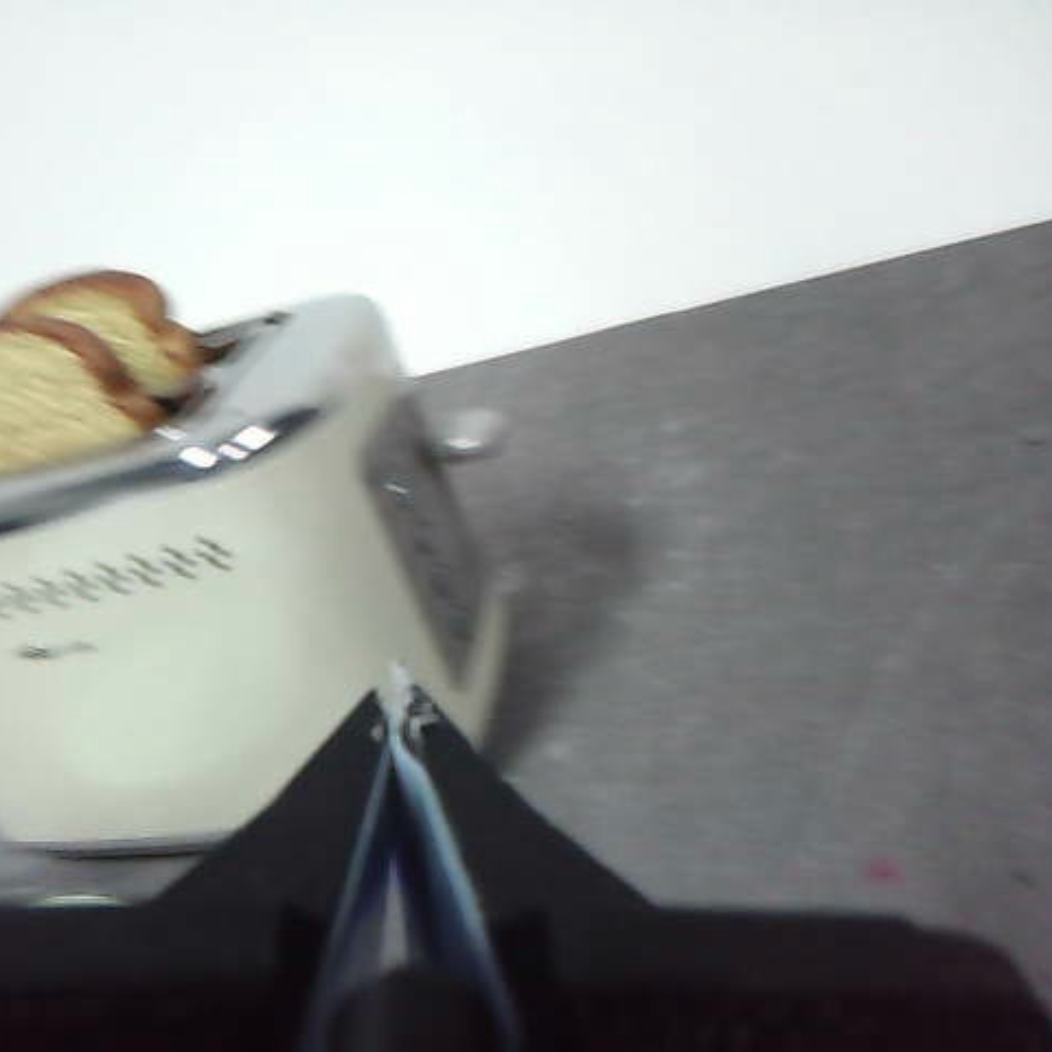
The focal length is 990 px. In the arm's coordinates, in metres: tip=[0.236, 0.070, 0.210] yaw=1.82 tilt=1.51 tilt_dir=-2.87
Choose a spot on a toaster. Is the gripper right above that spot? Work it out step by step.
Toaster: pixel (163, 660)
Where the gripper would land: below the picture
Offset right in the picture ≈ -0.113 m
Offset up in the picture ≈ 0.189 m
Picture right, in the arm's axes = (cos(yaw), sin(yaw)) = (cos(1.82), sin(1.82)) = (-0.247, 0.969)
Picture up, in the arm's axes = (-sin(yaw), cos(yaw)) = (-0.969, -0.247)
Move = offset right × picture right + offset up × picture up = -0.113 × (-0.247, 0.969) + 0.189 × (-0.969, -0.247) = (-0.155, -0.156) m
New position = tip + move = (0.236, 0.070) + (-0.155, -0.156) = (0.081, -0.086) m
Distance to move = √((-0.155)² + (-0.156)²) = 0.220 m
Lined up (within 0.02 m)? 0.220 ≥ 0.02, so no
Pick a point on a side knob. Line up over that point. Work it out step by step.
Side knob: pixel (465, 432)
Where the gripper would land: below the picture
Offset right in the picture ≈ 0.010 m
Offset up in the picture ≈ 0.259 m
Picture right, in the arm's axes = (cos(yaw), sin(yaw)) = (cos(1.82), sin(1.82)) = (-0.247, 0.969)
Picture up, in the arm's axes = (-sin(yaw), cos(yaw)) = (-0.969, -0.247)
Move = offset right × picture right + offset up × picture up = 0.010 × (-0.247, 0.969) + 0.259 × (-0.969, -0.247) = (-0.253, -0.054) m
New position = tip + move = (0.236, 0.070) + (-0.253, -0.054) = (-0.017, 0.016) m
Distance to move = √((-0.253)² + (-0.054)²) = 0.259 m
Lined up to begin with (within 0.02 m)? 0.259 ≥ 0.02, so no
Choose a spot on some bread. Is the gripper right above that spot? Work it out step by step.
Bread: pixel (7, 406)
Where the gripper would land: below the picture
Offset right in the picture ≈ -0.145 m
Offset up in the picture ≈ 0.234 m
Picture right, in the arm's axes = (cos(yaw), sin(yaw)) = (cos(1.82), sin(1.82)) = (-0.247, 0.969)
Picture up, in the arm's axes = (-sin(yaw), cos(yaw)) = (-0.969, -0.247)
Move = offset right × picture right + offset up × picture up = -0.145 × (-0.247, 0.969) + 0.234 × (-0.969, -0.247) = (-0.191, -0.198) m
New position = tip + move = (0.236, 0.070) + (-0.191, -0.198) = (0.045, -0.128) m
Distance to move = √((-0.191)² + (-0.198)²) = 0.275 m
Lined up (within 0.02 m)? 0.275 ≥ 0.02, so no
